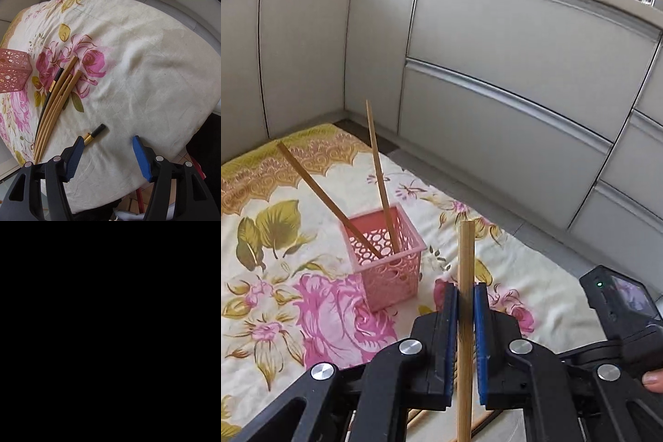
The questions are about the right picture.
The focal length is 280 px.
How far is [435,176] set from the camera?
108.1 centimetres

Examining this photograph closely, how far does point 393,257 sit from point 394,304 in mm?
100

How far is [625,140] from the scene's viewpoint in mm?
574

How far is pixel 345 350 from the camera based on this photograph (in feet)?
0.97

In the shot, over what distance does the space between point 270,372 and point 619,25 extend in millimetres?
887

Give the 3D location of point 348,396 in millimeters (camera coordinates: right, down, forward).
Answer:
(-27, 48, 64)

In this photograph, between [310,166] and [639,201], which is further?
[639,201]

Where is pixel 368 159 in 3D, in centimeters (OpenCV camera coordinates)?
(-15.2, -12.5, 56.0)

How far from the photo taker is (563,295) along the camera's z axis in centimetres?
38.0

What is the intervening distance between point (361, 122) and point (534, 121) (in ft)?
2.82

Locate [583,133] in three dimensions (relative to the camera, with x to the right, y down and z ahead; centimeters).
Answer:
(36.2, -23.0, 64.4)

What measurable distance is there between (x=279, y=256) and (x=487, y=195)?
0.77 m

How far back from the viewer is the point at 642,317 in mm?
177

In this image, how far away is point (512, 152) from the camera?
0.82 meters

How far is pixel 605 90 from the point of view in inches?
21.57

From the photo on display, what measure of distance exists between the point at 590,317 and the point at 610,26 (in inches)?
24.70

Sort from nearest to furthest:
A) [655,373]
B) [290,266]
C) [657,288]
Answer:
[655,373] → [290,266] → [657,288]

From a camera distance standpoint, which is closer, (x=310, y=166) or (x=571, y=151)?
(x=310, y=166)

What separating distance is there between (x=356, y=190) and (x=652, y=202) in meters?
0.71

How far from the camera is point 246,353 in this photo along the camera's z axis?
258mm

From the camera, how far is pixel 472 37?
692mm

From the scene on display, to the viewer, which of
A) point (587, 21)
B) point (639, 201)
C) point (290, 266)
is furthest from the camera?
point (639, 201)

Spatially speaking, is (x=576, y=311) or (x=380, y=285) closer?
(x=380, y=285)
